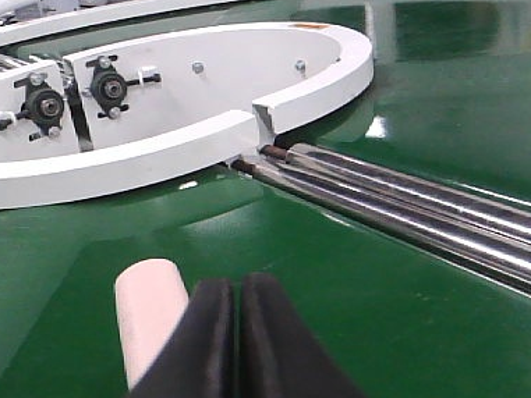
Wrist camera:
How far apart sideways are the gripper tips and the broom at pixel (148, 311), and in what direction in millimeters? Tell me briefly.
It comes to 41 mm to the left.

If the end effector travels 500 mm straight along where it's pointed, does it stop short of the broom at pixel (148, 311)? Reply YES or NO.
NO

